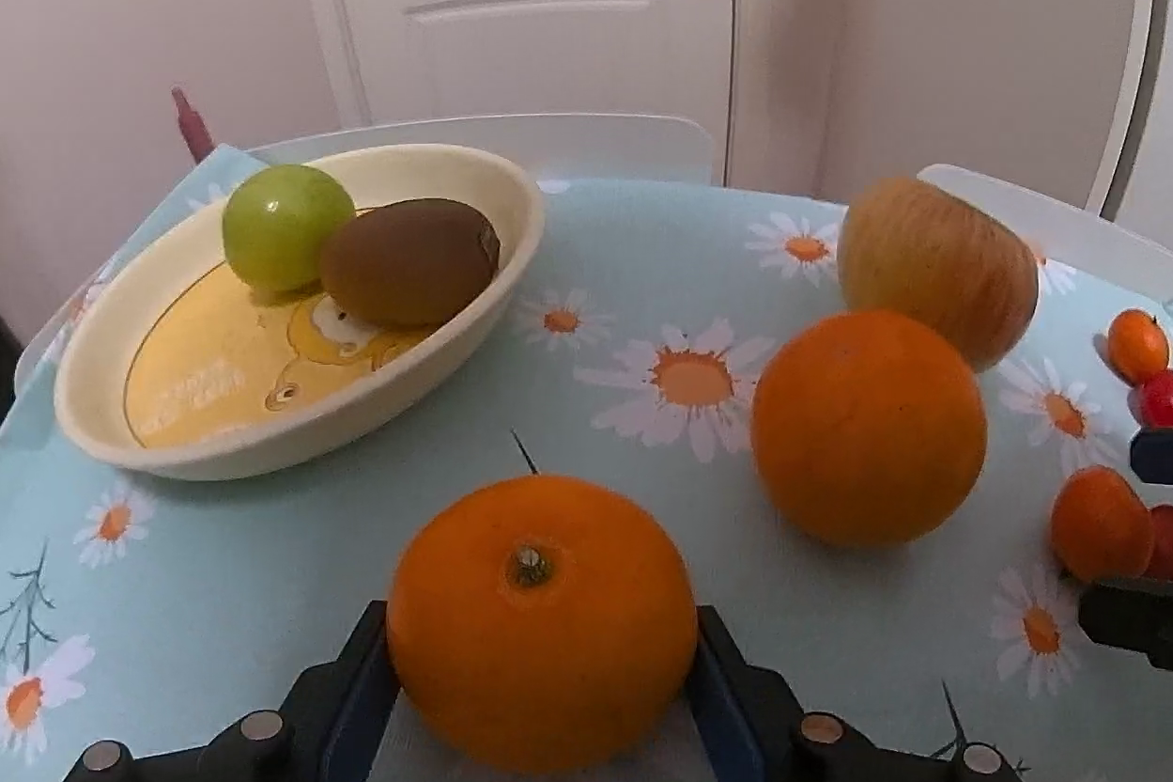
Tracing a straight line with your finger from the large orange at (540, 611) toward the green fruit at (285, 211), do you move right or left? left
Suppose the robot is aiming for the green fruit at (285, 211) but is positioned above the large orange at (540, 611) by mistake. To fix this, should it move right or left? left
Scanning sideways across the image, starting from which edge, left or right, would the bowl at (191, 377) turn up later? right
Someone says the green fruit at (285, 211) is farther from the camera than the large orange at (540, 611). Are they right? yes
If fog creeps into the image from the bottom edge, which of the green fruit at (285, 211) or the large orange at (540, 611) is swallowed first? the large orange
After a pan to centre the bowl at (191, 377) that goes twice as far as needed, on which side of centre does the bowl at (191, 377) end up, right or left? right
